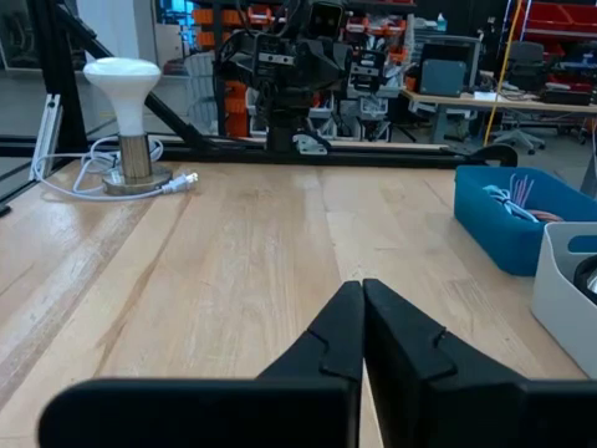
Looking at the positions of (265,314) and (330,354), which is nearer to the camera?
(330,354)

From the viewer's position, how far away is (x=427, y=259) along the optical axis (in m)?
0.421

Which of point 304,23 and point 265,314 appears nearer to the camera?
point 265,314

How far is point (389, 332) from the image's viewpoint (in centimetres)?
7.4

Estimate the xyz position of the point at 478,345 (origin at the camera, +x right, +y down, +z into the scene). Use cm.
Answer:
(14.2, 9.6, 31.0)

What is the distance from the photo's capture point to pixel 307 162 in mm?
679

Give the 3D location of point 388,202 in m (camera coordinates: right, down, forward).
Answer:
(0.125, -0.030, 0.551)

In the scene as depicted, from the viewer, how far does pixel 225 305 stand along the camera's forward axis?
0.351 m

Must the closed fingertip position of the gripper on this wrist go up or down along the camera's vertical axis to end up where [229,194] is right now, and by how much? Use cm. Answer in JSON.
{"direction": "up", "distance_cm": 5.9}

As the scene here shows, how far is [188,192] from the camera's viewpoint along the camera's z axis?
22.34 inches

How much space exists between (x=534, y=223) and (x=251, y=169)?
415mm

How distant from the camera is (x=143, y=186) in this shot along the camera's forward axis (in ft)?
1.846

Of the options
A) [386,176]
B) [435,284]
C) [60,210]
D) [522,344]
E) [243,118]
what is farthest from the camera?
[243,118]

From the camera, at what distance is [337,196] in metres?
0.565

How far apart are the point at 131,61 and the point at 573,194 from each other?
586 millimetres

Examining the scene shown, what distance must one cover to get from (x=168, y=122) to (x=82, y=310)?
426 millimetres

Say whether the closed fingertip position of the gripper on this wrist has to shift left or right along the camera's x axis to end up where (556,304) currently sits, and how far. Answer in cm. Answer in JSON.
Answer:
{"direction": "right", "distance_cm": 19.3}

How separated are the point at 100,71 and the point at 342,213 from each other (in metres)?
0.355

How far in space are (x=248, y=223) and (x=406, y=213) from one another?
0.203 meters

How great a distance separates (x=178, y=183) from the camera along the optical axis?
0.572m

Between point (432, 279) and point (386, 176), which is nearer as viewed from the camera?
point (432, 279)

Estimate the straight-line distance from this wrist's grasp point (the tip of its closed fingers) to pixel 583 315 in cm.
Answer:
26.7

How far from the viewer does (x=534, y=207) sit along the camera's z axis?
512 mm

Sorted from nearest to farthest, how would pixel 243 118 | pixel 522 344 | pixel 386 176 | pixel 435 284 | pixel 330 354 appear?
pixel 330 354
pixel 522 344
pixel 435 284
pixel 386 176
pixel 243 118

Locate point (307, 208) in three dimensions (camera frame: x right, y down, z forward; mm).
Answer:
(13, -20, 525)

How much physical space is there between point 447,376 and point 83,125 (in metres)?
0.785

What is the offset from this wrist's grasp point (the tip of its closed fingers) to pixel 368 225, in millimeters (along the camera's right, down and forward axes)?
(69, -17, 377)
